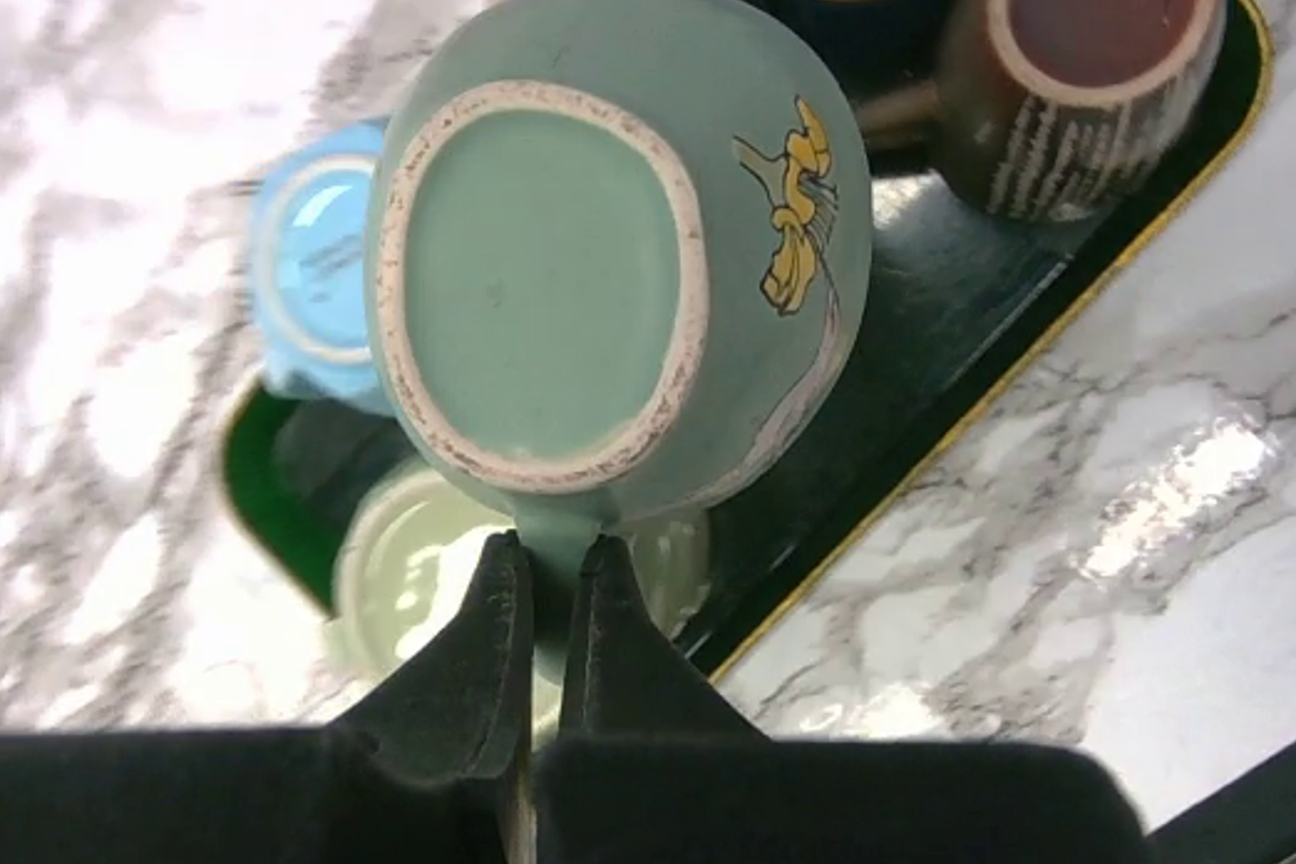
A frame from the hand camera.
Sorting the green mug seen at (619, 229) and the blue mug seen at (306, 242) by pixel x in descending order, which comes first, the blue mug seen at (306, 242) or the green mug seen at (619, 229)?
the green mug

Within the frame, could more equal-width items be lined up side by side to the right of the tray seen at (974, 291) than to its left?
no

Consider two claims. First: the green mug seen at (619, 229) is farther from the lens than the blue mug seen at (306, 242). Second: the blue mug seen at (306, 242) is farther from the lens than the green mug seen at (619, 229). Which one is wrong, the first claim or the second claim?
the first claim

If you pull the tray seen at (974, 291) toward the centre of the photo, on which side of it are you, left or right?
left

